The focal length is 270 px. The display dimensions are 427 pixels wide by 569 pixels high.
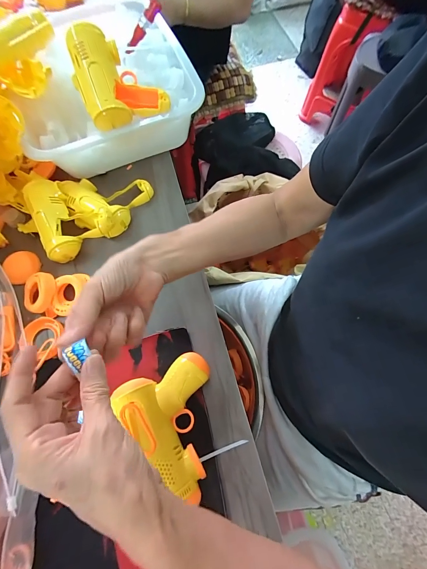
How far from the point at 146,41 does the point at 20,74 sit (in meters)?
0.209

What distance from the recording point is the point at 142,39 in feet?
1.407

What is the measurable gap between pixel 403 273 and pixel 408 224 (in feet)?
0.108

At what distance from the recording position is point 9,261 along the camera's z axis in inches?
16.22

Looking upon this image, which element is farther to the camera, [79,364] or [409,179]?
[79,364]

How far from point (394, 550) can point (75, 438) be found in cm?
110.7

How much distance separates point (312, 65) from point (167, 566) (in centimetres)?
194.6

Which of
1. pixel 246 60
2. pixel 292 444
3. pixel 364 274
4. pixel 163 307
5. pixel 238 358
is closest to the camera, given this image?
pixel 364 274

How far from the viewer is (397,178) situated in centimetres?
19.0

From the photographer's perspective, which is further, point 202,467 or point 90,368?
point 202,467

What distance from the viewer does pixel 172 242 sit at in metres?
0.298

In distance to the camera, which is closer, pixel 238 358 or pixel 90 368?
pixel 90 368

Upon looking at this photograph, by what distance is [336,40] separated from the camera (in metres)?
1.123

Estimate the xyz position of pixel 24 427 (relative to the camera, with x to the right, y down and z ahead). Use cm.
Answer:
(-12.4, 9.4, 17.5)

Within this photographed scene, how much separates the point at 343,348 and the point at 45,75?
1.777 ft

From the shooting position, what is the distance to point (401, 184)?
188 millimetres

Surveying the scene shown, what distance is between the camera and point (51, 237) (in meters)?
0.392

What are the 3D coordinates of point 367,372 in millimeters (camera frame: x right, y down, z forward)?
(119, 68, 205)

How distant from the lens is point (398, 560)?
780 mm

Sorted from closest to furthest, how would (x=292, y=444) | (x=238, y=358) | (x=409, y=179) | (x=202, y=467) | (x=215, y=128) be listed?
(x=409, y=179), (x=202, y=467), (x=292, y=444), (x=238, y=358), (x=215, y=128)

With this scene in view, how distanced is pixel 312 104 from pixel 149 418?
61.62 inches

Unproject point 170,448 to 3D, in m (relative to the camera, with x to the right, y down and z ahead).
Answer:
(-0.045, 0.171, 0.277)

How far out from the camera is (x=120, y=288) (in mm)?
251
